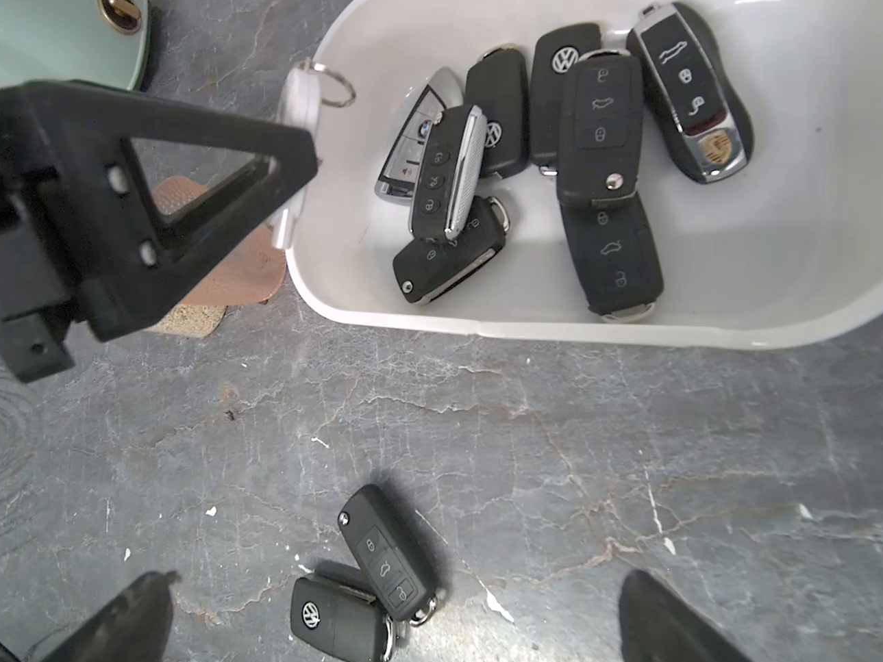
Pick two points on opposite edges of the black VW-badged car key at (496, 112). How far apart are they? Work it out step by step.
True size ≈ 6.8 cm
Edges: (495, 49), (498, 175)
Size in pixels = √((498 - 495)² + (175 - 49)²) = 126 px
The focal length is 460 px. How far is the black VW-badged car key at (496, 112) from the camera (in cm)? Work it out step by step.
Distance from the camera = focal length · true size / size in pixels = 460 · 6.8 / 126 = 24.8 cm
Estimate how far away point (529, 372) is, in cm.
23.3
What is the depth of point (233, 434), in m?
0.343
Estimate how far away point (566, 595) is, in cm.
21.1
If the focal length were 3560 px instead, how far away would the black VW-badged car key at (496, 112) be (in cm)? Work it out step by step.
Distance from the camera = focal length · true size / size in pixels = 3560 · 6.8 / 126 = 192.1 cm
